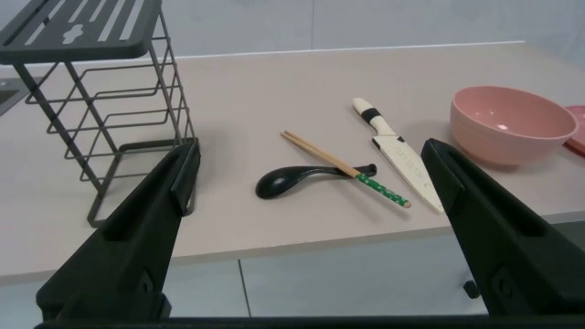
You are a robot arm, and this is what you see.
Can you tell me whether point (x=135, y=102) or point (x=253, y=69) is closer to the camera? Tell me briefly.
Point (x=135, y=102) sits closer.
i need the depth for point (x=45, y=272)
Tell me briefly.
Its depth is about 31.1 centimeters.
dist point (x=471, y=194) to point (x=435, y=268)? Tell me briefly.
Roughly 38.4 centimeters in a straight line.
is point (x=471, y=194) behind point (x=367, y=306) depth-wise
no
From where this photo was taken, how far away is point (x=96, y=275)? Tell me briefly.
I'd estimate 6.9 centimeters.
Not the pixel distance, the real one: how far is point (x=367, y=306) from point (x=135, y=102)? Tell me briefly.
Looks like 55.2 centimeters.
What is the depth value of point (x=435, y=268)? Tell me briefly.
Around 42.4 centimeters.
